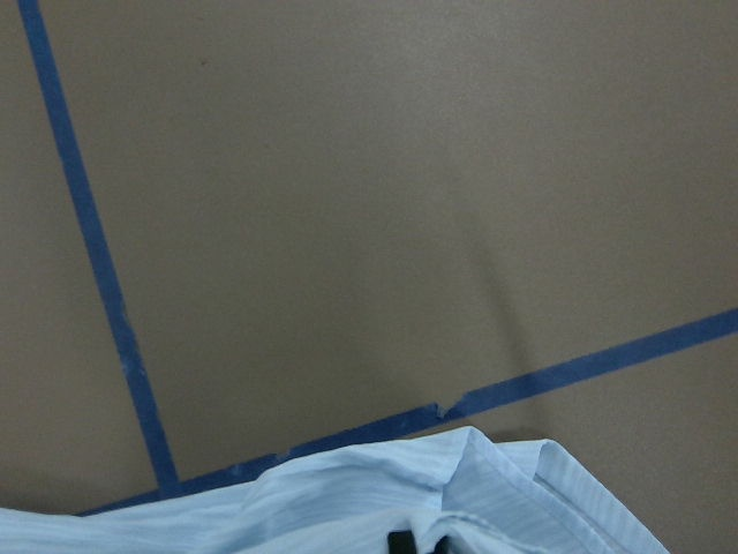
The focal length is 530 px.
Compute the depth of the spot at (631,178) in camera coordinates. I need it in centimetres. 22.9
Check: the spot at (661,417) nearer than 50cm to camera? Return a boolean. True
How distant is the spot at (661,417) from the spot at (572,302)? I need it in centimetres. 5.9
